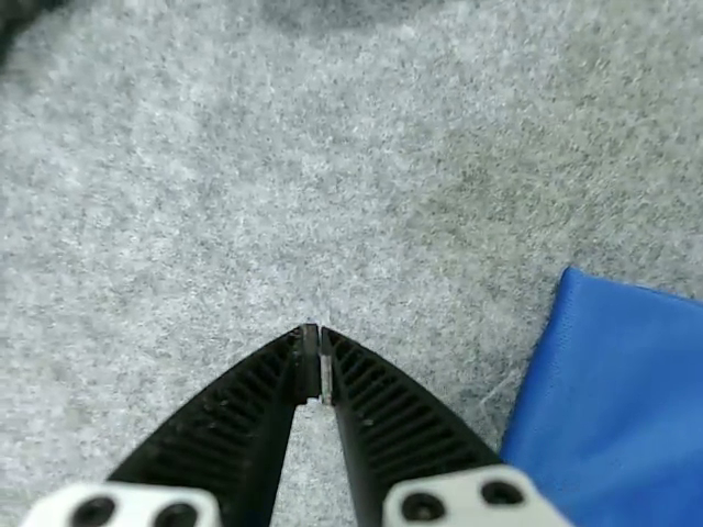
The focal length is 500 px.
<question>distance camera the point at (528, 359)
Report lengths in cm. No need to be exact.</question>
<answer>18 cm.</answer>
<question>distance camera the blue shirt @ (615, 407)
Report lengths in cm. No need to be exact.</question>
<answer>18 cm.</answer>
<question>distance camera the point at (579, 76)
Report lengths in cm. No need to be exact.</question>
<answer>16 cm.</answer>
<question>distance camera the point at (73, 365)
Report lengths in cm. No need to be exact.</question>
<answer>18 cm.</answer>
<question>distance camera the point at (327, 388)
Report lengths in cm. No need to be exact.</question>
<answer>12 cm.</answer>
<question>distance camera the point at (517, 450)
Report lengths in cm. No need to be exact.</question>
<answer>18 cm.</answer>
